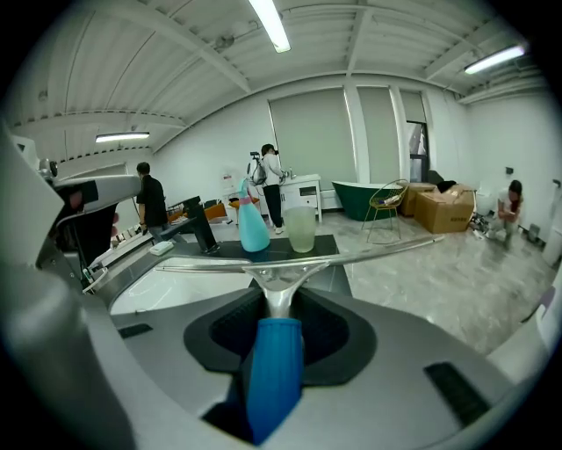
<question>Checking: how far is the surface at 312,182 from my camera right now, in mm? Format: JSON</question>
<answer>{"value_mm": 2110}</answer>
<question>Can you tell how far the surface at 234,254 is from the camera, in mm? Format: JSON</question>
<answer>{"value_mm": 362}</answer>
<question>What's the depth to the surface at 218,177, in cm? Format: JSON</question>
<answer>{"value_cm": 299.8}</answer>
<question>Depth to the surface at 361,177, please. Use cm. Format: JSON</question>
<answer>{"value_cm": 226.3}</answer>
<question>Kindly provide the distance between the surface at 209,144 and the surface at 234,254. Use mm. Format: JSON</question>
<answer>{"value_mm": 3472}</answer>
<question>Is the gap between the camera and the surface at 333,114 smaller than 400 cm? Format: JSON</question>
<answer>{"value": true}</answer>
